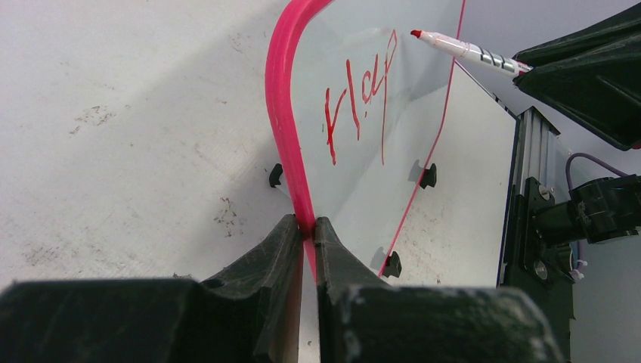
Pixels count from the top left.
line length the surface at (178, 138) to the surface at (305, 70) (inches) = 9.5
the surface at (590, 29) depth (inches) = 7.4
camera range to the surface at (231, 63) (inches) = 14.5
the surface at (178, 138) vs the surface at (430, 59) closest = surface at (430, 59)
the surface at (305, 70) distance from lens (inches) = 4.1
